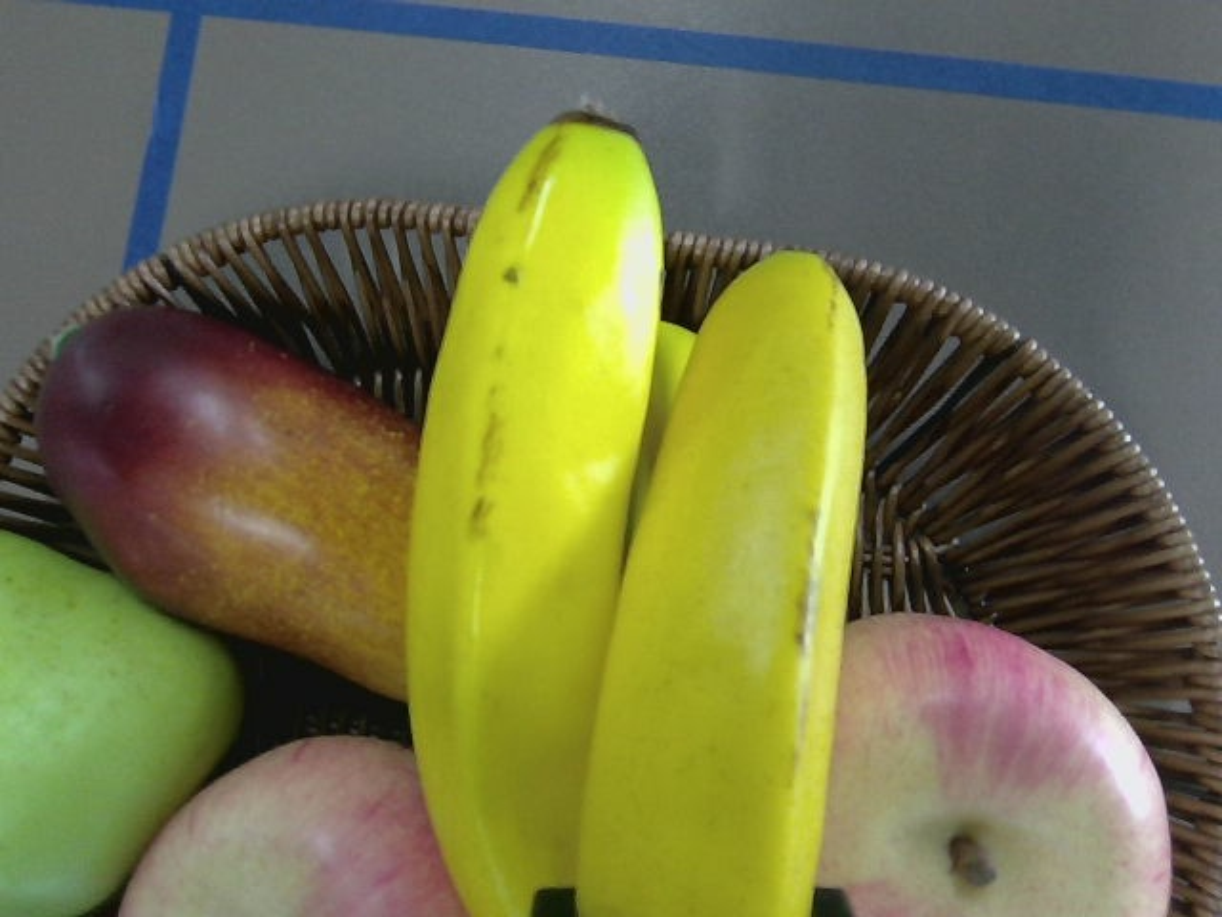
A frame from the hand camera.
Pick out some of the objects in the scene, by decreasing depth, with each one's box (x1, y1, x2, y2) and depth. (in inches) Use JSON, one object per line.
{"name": "brown wicker basket", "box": [0, 201, 1222, 917], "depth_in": 8.7}
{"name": "green fruit", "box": [0, 531, 241, 917], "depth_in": 7.2}
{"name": "red and white apple", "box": [120, 736, 464, 917], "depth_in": 7.1}
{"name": "red and white apple", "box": [817, 613, 1172, 917], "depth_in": 6.2}

